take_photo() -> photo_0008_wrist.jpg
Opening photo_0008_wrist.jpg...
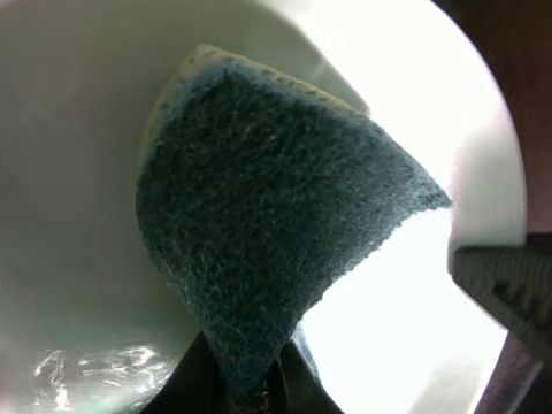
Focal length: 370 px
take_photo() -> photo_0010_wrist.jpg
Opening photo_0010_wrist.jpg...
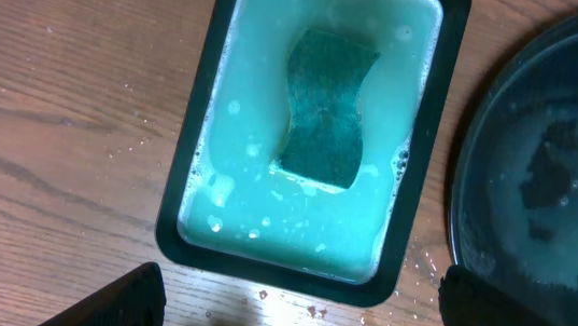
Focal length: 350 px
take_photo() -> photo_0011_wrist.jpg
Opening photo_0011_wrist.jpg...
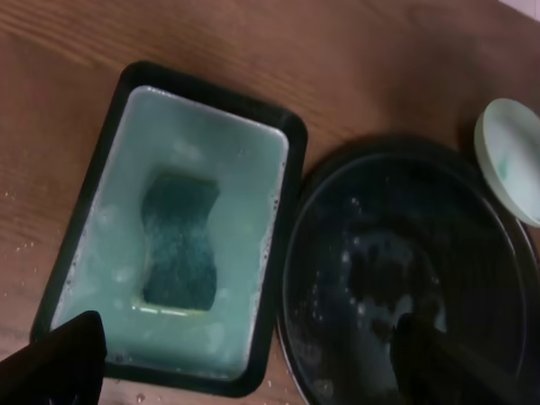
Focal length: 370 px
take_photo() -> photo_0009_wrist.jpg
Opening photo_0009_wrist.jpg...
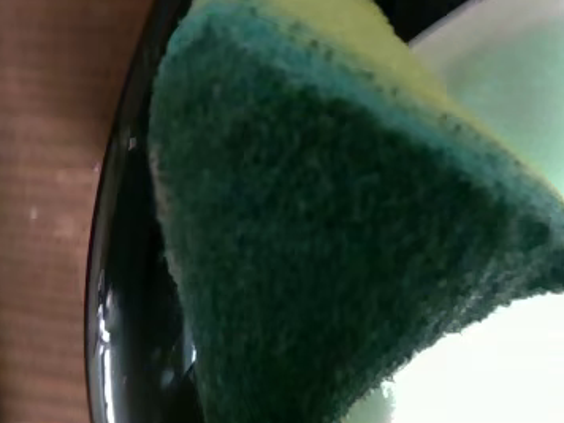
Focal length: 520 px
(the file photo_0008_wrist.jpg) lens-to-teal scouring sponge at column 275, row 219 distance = 7.5cm.
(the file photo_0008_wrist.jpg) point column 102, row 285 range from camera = 8.9cm.
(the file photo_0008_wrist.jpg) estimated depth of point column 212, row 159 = 7.4cm.
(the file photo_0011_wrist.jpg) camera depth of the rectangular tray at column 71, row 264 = 30.2cm.
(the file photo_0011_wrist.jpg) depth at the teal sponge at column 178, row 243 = 33.4cm.
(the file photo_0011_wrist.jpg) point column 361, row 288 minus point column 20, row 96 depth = 7.6cm.
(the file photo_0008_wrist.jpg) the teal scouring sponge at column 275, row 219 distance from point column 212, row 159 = 1.7cm.
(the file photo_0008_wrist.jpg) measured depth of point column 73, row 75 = 7.1cm.
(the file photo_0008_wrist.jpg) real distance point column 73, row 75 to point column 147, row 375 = 7.7cm.
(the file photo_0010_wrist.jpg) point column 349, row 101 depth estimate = 29.0cm.
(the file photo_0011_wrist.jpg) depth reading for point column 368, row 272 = 40.2cm.
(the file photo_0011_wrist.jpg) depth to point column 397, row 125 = 46.4cm.
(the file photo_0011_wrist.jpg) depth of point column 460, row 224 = 45.9cm.
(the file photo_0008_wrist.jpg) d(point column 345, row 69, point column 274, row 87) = 3.1cm.
